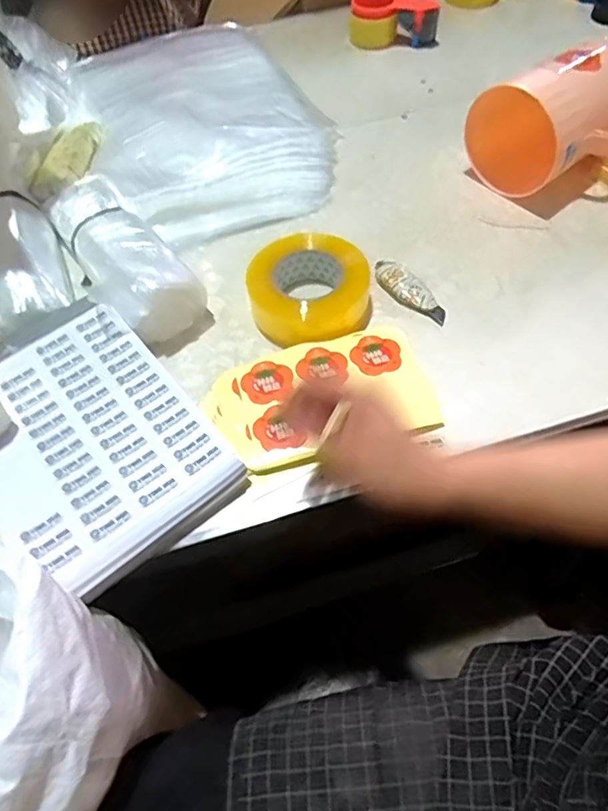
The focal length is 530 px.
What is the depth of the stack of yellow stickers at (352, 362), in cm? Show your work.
Edge pixels: (215, 426), (424, 373)
True size parallel to the image plane ≈ 22.6 cm
Size in pixels = √((424 − 215)² + (426 − 373)²) = 216 px
Depth = focal length × true size / size in pixels = 530 × 22.6 / 216 = 55.5 cm
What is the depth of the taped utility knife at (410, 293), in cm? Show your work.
Edge pixels: (374, 265), (445, 320)
True size parallel to the image plane ≈ 10.5 cm
Size in pixels = √((445 − 374)² + (320 − 265)²) = 90 px
Depth = focal length × true size / size in pixels = 530 × 10.5 / 90 = 61.8 cm
